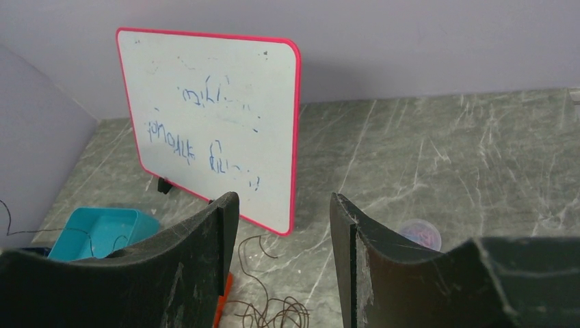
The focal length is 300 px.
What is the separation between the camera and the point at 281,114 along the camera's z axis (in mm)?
402

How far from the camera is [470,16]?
1.460 ft

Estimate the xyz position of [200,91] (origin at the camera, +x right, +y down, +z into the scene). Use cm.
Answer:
(-15.4, -11.4, 47.9)

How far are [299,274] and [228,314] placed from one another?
0.438 ft

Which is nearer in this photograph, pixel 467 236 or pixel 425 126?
pixel 467 236

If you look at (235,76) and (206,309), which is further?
(235,76)

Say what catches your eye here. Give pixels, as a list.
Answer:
- brown cable (273,311)

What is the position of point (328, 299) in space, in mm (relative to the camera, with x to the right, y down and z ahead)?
(51, 209, 450)

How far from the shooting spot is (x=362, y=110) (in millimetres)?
614

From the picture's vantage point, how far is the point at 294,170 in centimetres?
42.4

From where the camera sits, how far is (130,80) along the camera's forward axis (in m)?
0.583

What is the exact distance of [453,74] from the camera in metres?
0.536

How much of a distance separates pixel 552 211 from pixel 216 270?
20.23 inches

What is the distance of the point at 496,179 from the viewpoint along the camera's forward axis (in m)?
0.470

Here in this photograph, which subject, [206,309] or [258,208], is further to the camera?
[258,208]

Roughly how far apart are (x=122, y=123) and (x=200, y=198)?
429mm

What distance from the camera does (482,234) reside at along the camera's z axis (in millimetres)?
436

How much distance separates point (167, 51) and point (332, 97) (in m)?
0.330
